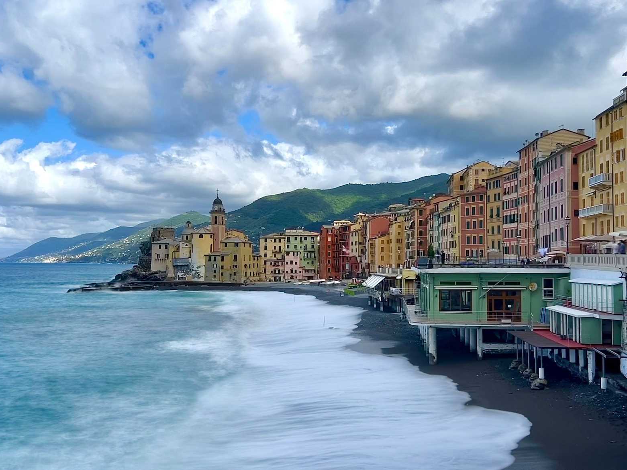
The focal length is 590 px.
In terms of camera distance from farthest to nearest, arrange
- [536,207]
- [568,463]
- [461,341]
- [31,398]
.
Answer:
[536,207]
[461,341]
[31,398]
[568,463]

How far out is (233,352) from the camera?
47.2 m

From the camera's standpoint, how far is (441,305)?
122 feet

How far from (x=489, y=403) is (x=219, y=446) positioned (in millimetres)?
12025

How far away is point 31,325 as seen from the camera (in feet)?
231

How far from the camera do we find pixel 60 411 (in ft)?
101

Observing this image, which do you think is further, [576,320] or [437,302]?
[437,302]

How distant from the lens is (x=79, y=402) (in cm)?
3252

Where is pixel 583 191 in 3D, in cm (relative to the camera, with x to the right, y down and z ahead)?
(2409, -391, 5406)

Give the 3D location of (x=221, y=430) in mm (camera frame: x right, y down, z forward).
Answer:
(-4168, 8875, 26646)

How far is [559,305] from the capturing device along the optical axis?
112ft

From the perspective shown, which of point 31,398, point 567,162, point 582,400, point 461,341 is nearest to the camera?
point 582,400

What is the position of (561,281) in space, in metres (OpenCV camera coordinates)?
(14.95, 2.81, 36.49)

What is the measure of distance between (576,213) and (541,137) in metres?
13.5

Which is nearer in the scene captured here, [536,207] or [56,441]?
[56,441]

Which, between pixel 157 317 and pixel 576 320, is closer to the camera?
pixel 576 320

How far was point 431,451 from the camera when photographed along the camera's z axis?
71.2ft

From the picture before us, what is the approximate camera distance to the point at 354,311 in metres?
72.5

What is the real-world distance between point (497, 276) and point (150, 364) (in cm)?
2497

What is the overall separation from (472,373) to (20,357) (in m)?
36.1

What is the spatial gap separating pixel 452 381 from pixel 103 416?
1821cm

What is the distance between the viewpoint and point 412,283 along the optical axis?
66.7 m

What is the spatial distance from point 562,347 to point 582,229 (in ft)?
93.8
